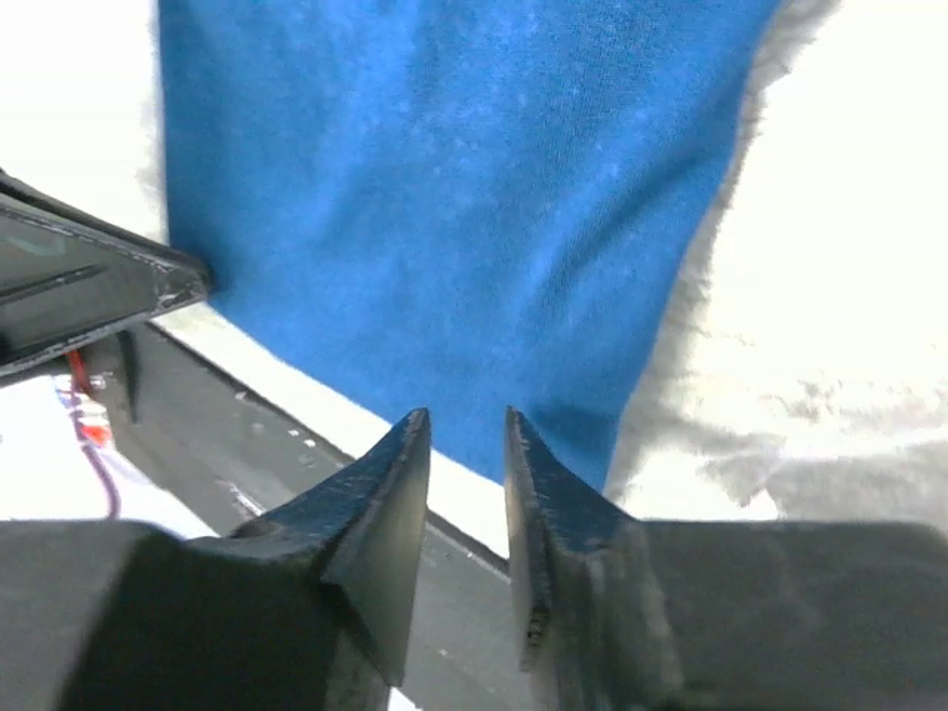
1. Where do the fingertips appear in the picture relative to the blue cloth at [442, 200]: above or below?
Below.
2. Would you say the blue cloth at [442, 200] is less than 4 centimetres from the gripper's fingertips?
No.
